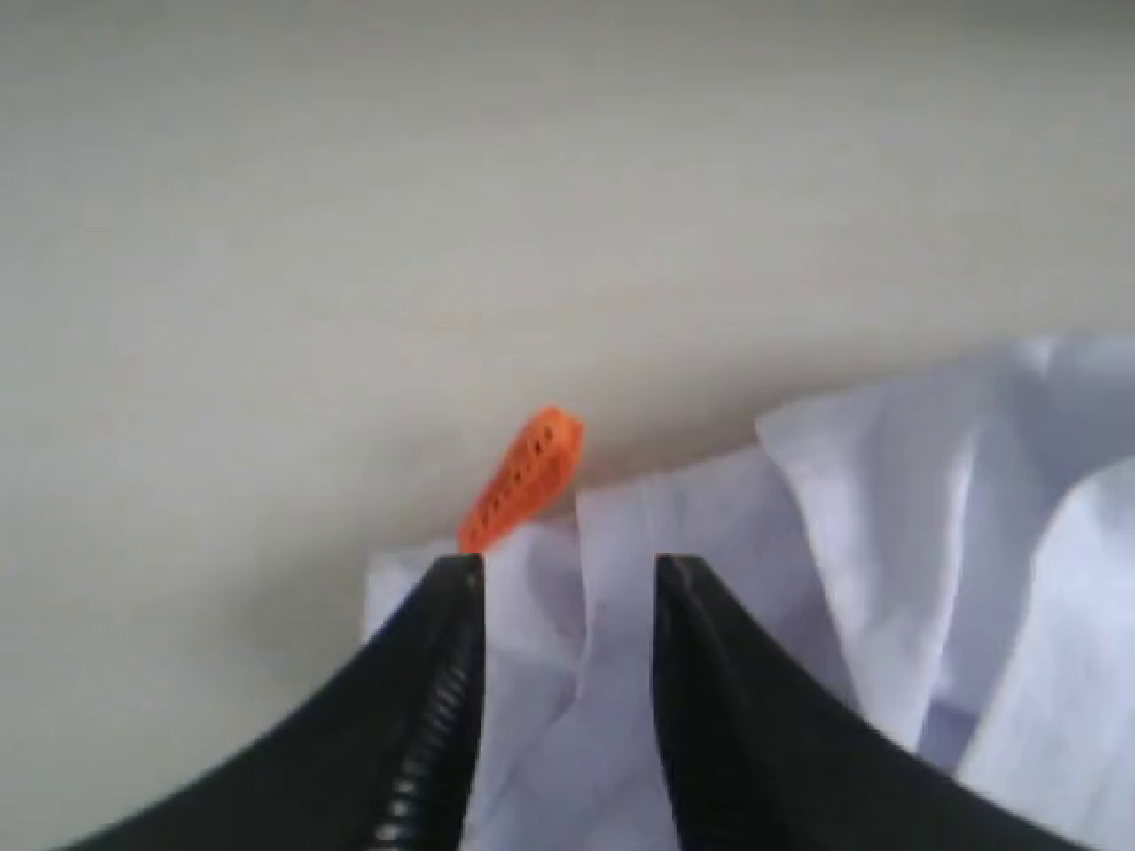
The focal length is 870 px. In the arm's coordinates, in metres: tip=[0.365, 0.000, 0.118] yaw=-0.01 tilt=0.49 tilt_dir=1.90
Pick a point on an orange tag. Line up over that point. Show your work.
Orange tag: pixel (493, 513)
Spot straight below the gripper: (655, 542)
Offset right in the picture ≈ -0.049 m
Offset up in the picture ≈ 0.009 m
Picture right, in the arm's axes = (cos(yaw), sin(yaw)) = (cos(-0.01), sin(-0.01)) = (1.000, -0.010)
Picture up, in the arm's axes = (-sin(yaw), cos(yaw)) = (0.010, 1.000)
Move = offset right × picture right + offset up × picture up = -0.049 × (1.000, -0.010) + 0.009 × (0.010, 1.000) = (-0.049, 0.009) m
New position = tip + move = (0.365, 0.000) + (-0.049, 0.009) = (0.316, 0.009) m
Length of the move = √((-0.049)² + 0.009²) = 0.050 m
Lined up already (within 0.02 m)? 0.050 ≥ 0.02, so no
